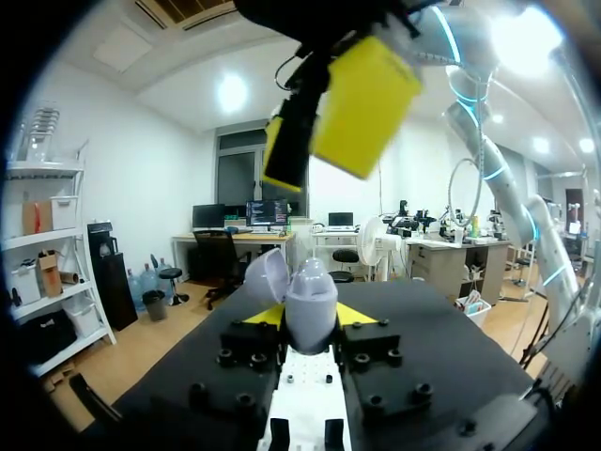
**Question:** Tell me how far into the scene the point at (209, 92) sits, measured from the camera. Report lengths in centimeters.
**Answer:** 174.8cm

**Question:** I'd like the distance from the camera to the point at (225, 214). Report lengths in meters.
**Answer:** 3.181m

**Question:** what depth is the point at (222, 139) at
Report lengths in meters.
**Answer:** 3.064m

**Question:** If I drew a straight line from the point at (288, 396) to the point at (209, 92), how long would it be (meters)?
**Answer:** 2.722m

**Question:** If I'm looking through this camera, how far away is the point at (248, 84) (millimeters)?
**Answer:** 1757mm

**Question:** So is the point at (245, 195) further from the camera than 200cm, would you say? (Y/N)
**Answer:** Y

